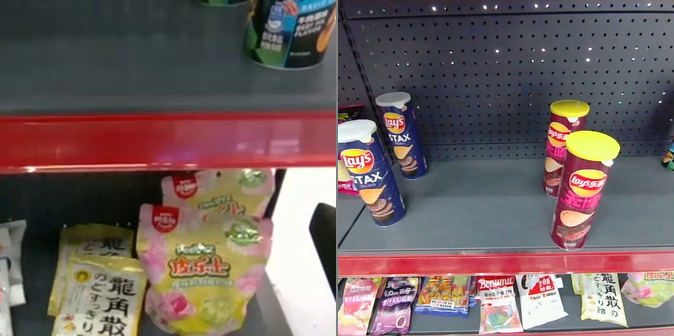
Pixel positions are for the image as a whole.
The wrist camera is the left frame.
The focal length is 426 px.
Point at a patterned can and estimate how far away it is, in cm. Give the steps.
Pixel: (290, 30)
Edges: (249, 34), (330, 34)
Size in the image = 330 − 249 = 81 px
Actual size ≈ 6.1 cm
Depth = focal length × actual size ÷ size in the image = 426 × 6.1 ÷ 81 = 32.1 cm
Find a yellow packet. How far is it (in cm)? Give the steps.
Pixel: (98, 310)
Edges: (63, 303), (139, 316)
Size in the image = √((139 − 63)² + (316 − 303)²) = 77 px
Actual size ≈ 11.9 cm
Depth = focal length × actual size ÷ size in the image = 426 × 11.9 ÷ 77 = 65.8 cm
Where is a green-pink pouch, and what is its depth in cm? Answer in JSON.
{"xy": [210, 259], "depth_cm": 56.0}
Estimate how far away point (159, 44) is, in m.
0.379
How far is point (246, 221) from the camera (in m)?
0.543
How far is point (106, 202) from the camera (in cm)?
76.8
